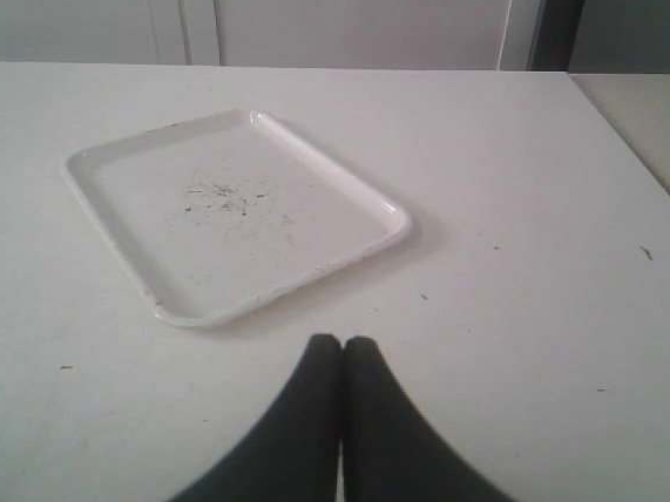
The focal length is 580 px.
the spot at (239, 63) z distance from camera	115.0 cm.
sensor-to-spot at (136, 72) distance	67.7 cm.
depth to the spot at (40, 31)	112.9 cm.
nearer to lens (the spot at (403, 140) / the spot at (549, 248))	The spot at (549, 248).
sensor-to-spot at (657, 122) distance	58.3 cm.
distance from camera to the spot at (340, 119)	58.2 cm.
